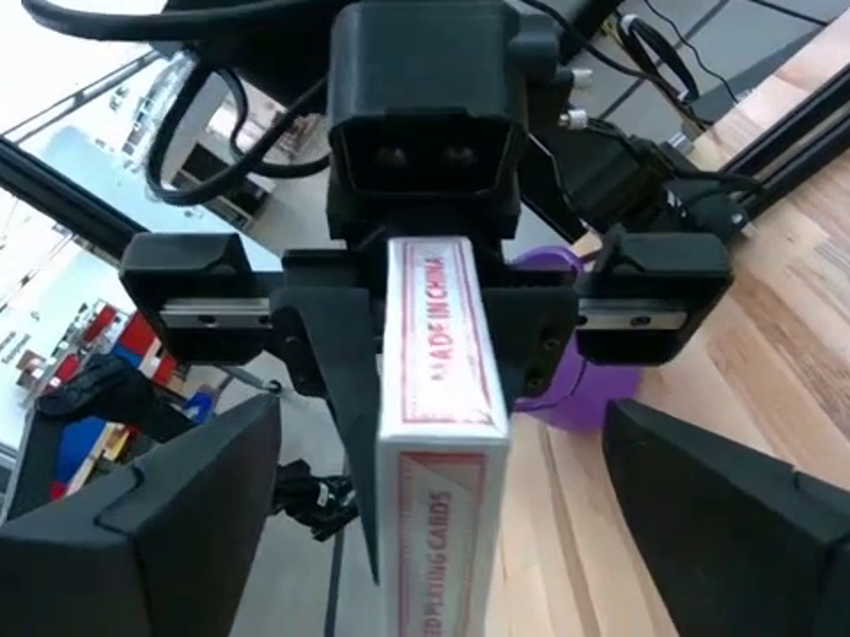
**Question:** Which side, right or left, should the arm veer to avoid clipping the purple cup?
**Answer:** left

**Question:** With 12 o'clock as straight ahead, which is closer to the direction of the purple cup for a viewer at the camera looking where it looks: 3 o'clock or 9 o'clock?
**Answer:** 3 o'clock

